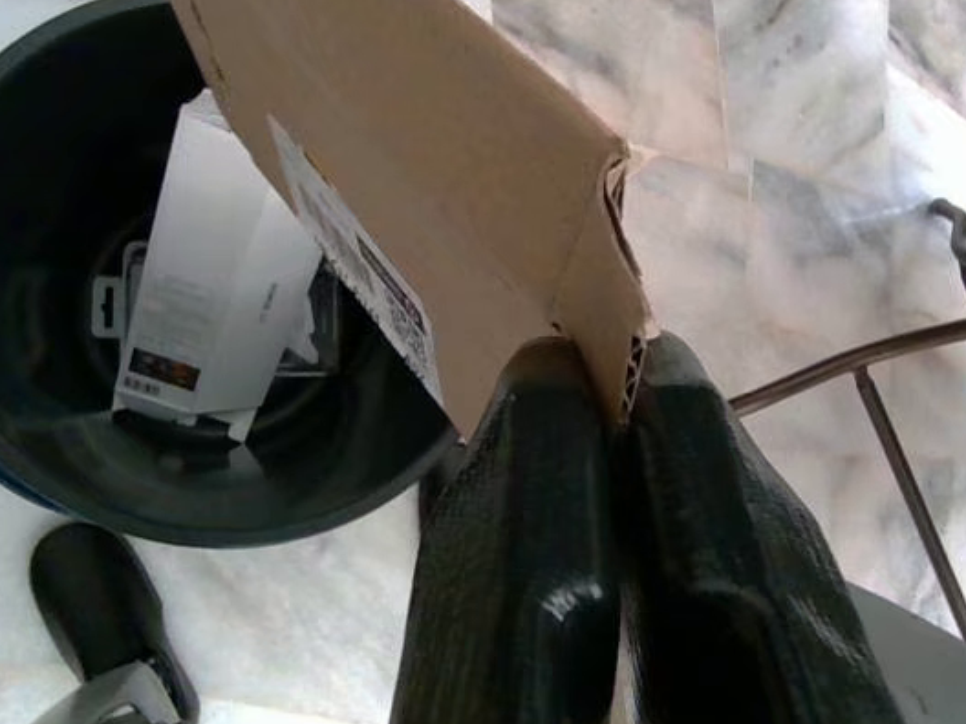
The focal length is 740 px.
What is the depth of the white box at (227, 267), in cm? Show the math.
Actual span ~ 10.3 cm
Opposite edges: (148, 248), (308, 287)
Span in the image = sqrt((308 - 148)**2 + (287 - 248)**2) = 165 px
Depth = focal length * actual span / span in the image = 740 * 10.3 / 165 = 46.2 cm
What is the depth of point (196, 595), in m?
0.594
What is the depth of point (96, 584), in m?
0.550
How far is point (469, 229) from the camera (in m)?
0.114
